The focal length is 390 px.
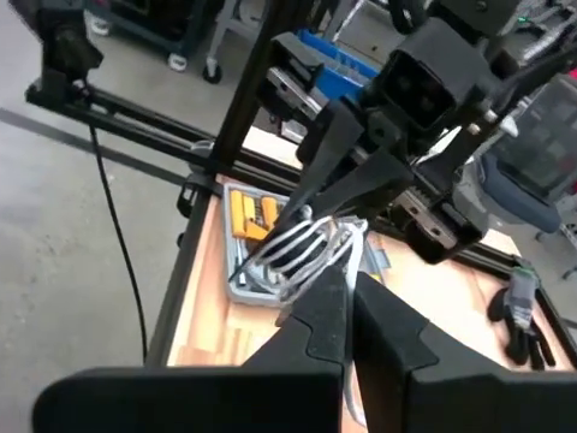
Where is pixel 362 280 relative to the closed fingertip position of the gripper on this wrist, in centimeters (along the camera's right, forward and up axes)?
(0.1, -1.3, 0.3)

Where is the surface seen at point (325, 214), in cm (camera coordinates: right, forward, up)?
(2.0, 21.3, 0.1)

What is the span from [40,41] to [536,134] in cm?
247.1

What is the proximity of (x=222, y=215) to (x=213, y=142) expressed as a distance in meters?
0.137

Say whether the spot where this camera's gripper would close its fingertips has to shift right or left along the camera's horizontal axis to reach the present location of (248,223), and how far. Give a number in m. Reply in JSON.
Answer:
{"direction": "left", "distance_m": 0.072}

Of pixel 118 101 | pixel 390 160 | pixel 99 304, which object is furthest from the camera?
pixel 99 304

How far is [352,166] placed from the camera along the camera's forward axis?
24.2cm

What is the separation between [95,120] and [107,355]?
760 mm

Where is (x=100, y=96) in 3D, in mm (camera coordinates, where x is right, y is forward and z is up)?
(-282, 599, 180)

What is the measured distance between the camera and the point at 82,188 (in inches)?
56.47

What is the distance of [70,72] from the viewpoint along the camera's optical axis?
533 millimetres

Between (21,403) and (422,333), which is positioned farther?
(21,403)

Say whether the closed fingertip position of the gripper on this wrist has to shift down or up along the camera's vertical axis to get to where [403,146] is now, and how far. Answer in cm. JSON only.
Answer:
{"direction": "up", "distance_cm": 6.3}

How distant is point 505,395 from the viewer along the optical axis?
3.5 centimetres

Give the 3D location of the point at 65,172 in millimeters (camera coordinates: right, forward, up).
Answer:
(-808, 1454, 159)

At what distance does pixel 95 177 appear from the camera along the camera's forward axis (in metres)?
1.495

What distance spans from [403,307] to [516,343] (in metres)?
0.697

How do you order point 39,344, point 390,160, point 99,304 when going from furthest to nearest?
1. point 99,304
2. point 39,344
3. point 390,160

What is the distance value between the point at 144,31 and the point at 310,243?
92.80 inches

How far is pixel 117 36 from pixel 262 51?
2.100 metres

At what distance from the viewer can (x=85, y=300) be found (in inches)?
46.00

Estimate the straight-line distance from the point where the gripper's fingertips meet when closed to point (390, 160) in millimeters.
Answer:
135

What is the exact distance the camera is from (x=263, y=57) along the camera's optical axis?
504mm

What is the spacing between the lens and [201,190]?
0.588 m

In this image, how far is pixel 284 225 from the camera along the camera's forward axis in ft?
0.637

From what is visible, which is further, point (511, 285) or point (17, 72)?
point (17, 72)

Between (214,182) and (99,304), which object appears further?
(99,304)
